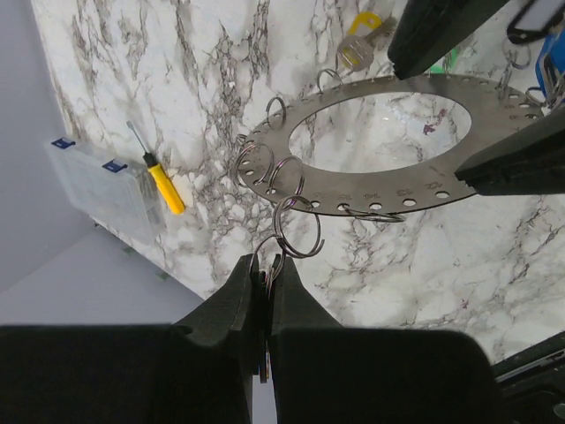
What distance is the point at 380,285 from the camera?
1.358 feet

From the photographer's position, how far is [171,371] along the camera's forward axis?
0.125 feet

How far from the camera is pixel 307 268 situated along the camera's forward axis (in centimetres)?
46.5

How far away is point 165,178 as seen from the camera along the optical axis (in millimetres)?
501

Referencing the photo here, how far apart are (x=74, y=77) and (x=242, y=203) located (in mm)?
301

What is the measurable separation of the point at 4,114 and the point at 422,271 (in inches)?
23.72

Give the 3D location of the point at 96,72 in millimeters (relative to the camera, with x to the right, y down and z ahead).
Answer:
(-250, -190, 453)

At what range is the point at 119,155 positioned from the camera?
53.8 centimetres

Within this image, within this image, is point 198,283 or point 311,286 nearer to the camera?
point 311,286

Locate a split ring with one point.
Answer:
(297, 228)

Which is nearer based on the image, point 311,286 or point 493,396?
point 493,396

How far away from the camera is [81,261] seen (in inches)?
29.26

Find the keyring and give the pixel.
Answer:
(375,216)

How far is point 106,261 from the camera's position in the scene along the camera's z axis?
755mm

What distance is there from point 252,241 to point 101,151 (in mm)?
285

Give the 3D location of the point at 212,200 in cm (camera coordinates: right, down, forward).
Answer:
(-10.2, -2.3, 48.4)

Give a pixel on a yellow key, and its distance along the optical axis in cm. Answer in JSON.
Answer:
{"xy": [357, 48], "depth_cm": 26.6}

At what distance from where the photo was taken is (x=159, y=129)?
453 millimetres

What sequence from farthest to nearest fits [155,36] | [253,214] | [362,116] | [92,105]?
[92,105] > [253,214] > [155,36] > [362,116]

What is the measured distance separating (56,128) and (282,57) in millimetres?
464
